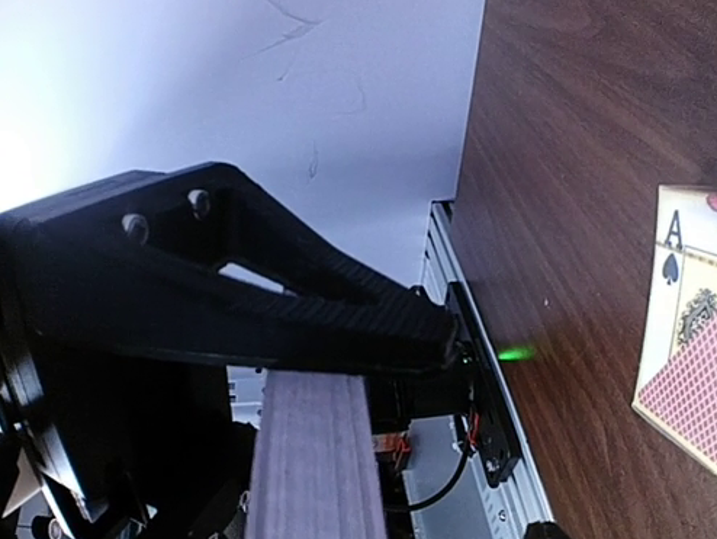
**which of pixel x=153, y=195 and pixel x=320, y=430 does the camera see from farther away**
pixel x=153, y=195

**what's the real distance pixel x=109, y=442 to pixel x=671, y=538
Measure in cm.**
22.4 cm

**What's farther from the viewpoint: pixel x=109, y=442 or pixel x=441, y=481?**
pixel x=441, y=481

